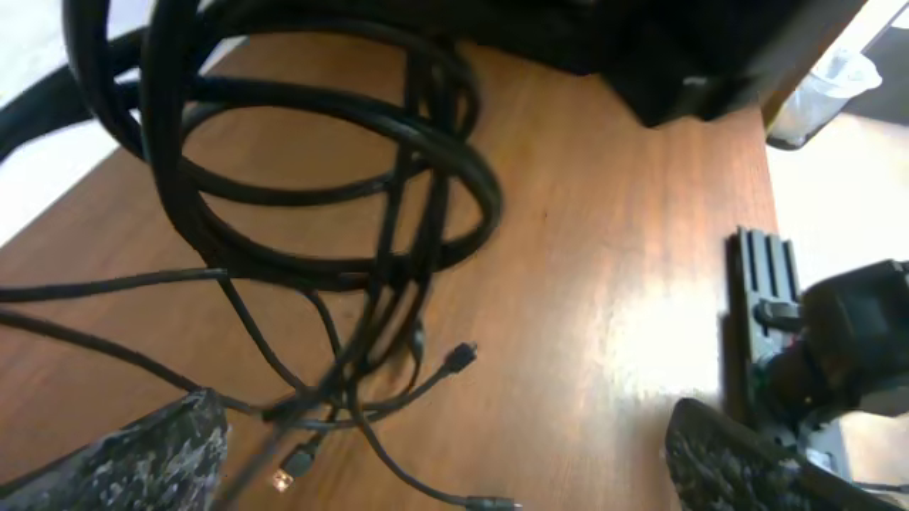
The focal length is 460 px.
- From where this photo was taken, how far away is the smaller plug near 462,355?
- 43.2 centimetres
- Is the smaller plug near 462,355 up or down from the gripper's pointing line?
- down
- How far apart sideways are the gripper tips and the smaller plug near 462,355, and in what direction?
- 0.6 centimetres right
